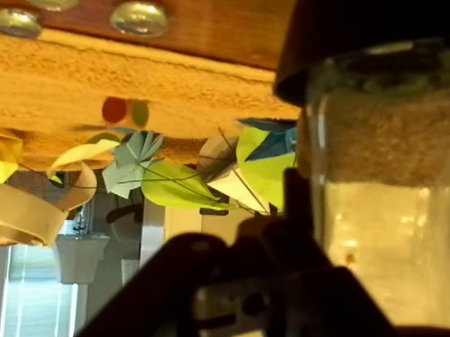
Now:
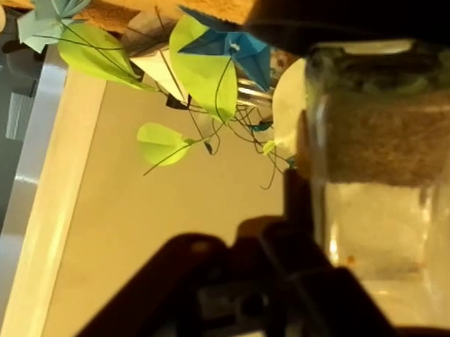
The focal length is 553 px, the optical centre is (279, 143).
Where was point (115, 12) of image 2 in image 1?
[186, 145]
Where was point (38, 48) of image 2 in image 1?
[124, 194]
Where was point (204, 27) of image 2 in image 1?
[264, 132]
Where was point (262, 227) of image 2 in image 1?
on the gripper
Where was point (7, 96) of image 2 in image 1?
[118, 263]
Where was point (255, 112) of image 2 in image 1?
hidden
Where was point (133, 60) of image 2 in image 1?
[211, 185]
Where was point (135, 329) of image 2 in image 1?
on the gripper
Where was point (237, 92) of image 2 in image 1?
hidden
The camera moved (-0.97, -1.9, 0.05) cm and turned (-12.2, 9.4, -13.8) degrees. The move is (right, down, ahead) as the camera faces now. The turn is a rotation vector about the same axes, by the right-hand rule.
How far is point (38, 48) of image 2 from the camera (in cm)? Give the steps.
Same point in image 1: (124, 194)
Lens distortion: small
Without the rotation = (124, 194) rotated by (12.2, -9.4, 13.8) degrees = (25, 23)
Parallax in y = 23 - 48 = -25 px
Pixels from centre = 23 - 143 = -120 px
Depth = (focal length * move down - pixels from centre * move ahead) / parallax = (553 * (-1.9) - (-120) * 0.05) / (-25) = (-1050.7 - (-6)) / (-25) = -1044.7 / (-25) = 41.8 cm
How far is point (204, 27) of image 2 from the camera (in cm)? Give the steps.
Same point in image 1: (264, 132)
Lens distortion: small
Without the rotation = (264, 132) rotated by (12.2, -9.4, 13.8) degrees = (189, -3)
Parallax in y = -3 - 27 = -30 px
Pixels from centre = -3 - 143 = -146 px
Depth = (focal length * move down - pixels from centre * move ahead) / parallax = (553 * (-1.9) - (-146) * 0.05) / (-30) = (-1050.7 - (-7.3)) / (-30) = -1043.4 / (-30) = 34.8 cm
